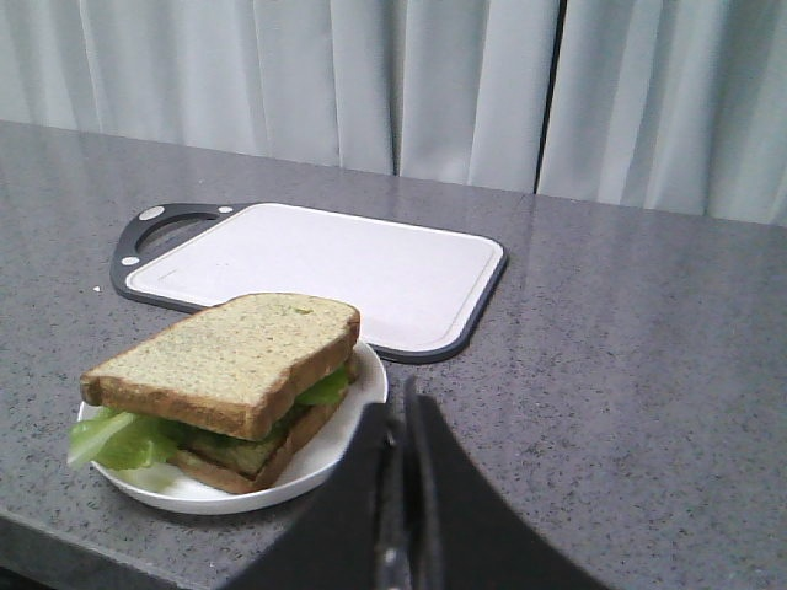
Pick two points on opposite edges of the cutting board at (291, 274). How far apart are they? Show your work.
Real size ≈ 35.6 cm
Edge pixels: (117, 245), (483, 306)
Size in the image = √((483 − 117)² + (306 − 245)²) = 371 px
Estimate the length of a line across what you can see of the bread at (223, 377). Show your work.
Real size ≈ 13.6 cm
Edge pixels: (151, 414), (357, 311)
Size in the image = √((357 − 151)² + (414 − 311)²) = 230 px
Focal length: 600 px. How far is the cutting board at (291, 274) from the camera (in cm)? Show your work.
Depth = focal length × real size / size in the image = 600 × 35.6 / 371 = 57.6 cm
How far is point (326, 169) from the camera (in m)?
0.870
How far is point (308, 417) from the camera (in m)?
0.355
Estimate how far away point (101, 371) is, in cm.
32.5
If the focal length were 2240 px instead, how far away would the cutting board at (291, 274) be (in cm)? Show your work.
Depth = focal length × real size / size in the image = 2240 × 35.6 / 371 = 214.9 cm
